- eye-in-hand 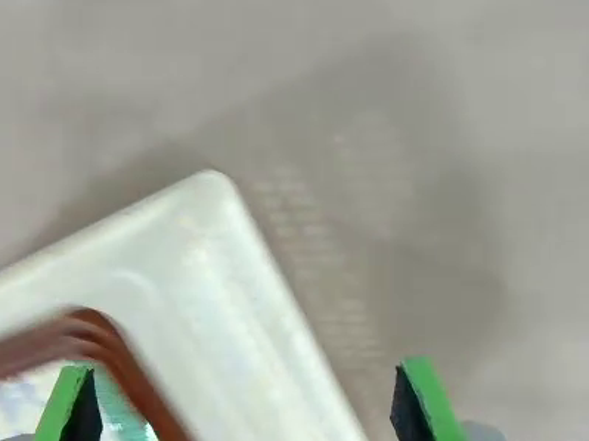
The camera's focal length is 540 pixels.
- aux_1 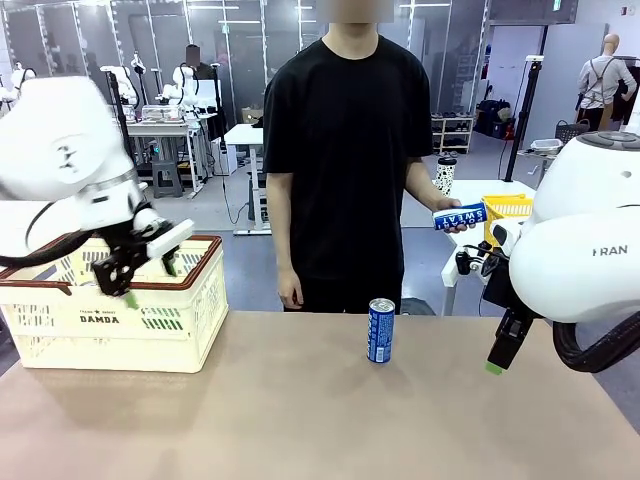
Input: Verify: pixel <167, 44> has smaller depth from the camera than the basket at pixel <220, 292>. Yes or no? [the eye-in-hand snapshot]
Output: no
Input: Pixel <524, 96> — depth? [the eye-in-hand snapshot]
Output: 31.9 centimetres
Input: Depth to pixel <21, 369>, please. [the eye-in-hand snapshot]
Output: 17.7 centimetres
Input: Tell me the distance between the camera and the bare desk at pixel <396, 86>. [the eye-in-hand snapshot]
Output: 32.5 centimetres
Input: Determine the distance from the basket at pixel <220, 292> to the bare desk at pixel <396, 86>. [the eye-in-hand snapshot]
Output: 16.8 centimetres
